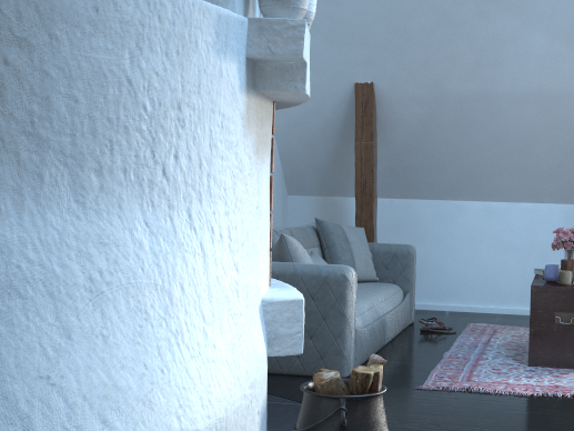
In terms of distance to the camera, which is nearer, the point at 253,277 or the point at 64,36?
the point at 64,36

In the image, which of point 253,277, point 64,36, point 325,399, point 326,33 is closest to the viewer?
point 64,36

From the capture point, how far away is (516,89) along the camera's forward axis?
7428mm

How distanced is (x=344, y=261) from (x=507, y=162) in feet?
5.82

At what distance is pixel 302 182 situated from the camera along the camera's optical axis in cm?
860

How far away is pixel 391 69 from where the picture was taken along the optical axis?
7.58 meters

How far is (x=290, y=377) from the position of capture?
541 centimetres

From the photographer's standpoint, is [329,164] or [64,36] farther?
[329,164]

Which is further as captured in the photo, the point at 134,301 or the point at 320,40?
the point at 320,40

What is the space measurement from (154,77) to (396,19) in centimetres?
478

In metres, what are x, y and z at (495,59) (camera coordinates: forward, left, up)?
(7.30, -1.57, 1.17)

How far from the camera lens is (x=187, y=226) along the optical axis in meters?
2.87

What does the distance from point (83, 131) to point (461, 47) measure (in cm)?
514

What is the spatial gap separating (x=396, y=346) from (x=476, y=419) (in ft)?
6.68

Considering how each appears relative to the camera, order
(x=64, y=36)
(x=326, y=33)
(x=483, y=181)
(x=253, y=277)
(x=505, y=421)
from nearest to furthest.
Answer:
(x=64, y=36), (x=253, y=277), (x=505, y=421), (x=326, y=33), (x=483, y=181)

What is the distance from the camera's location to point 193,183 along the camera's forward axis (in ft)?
9.59

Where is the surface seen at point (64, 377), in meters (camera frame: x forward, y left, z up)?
(2.31, 0.51, -0.37)

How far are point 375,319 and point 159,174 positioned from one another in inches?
144

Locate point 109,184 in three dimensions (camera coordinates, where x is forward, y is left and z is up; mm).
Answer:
(2655, 465, 80)

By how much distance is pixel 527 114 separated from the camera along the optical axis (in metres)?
7.56

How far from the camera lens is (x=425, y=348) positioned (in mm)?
6420

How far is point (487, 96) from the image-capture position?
7.53 m

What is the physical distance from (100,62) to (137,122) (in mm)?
193
